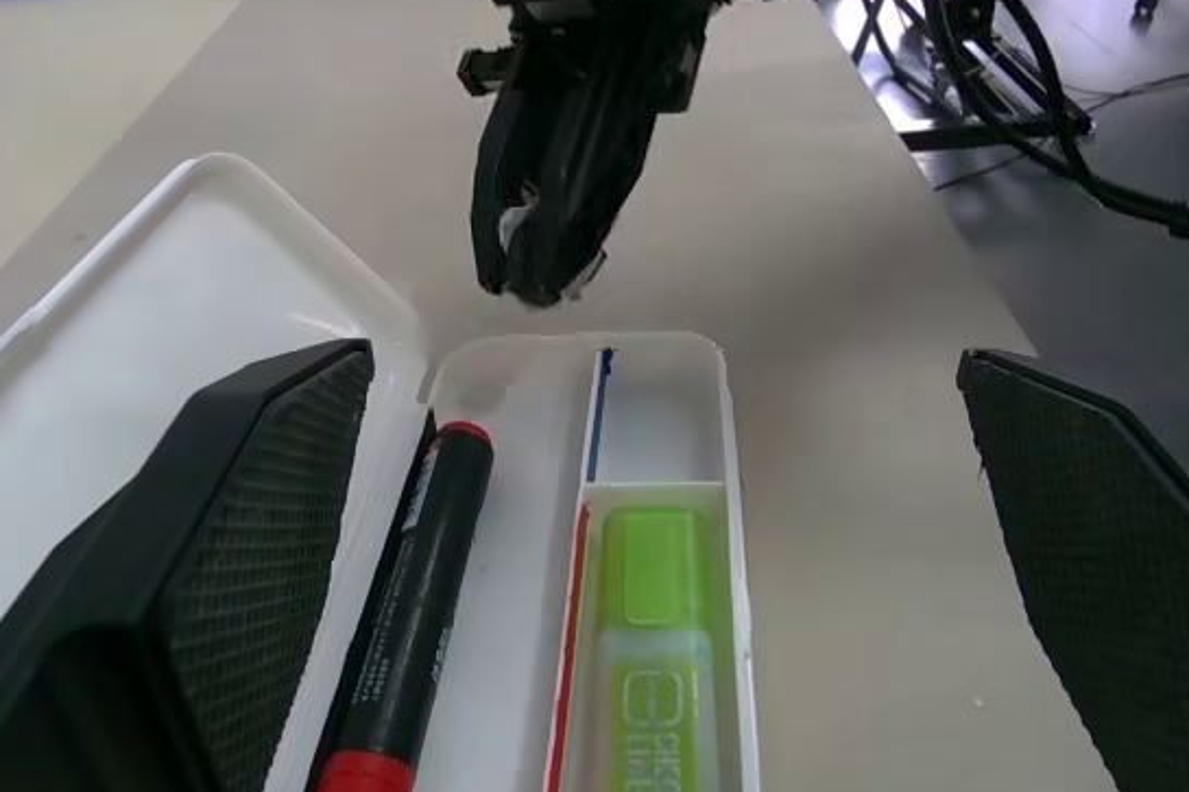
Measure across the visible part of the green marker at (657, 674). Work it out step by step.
Physical size ≈ 2.5 cm
Opposite edges: (596, 674), (712, 674)
Apparent size = 712 - 596 = 116 px
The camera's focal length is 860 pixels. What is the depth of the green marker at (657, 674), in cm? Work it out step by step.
Depth = focal length * physical size / apparent size = 860 * 2.5 / 116 = 18.5 cm
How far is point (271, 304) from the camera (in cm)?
22.6
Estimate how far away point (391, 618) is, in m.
0.19
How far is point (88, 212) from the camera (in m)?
0.39
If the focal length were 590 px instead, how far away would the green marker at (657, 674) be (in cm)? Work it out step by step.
Depth = focal length * physical size / apparent size = 590 * 2.5 / 116 = 12.7 cm
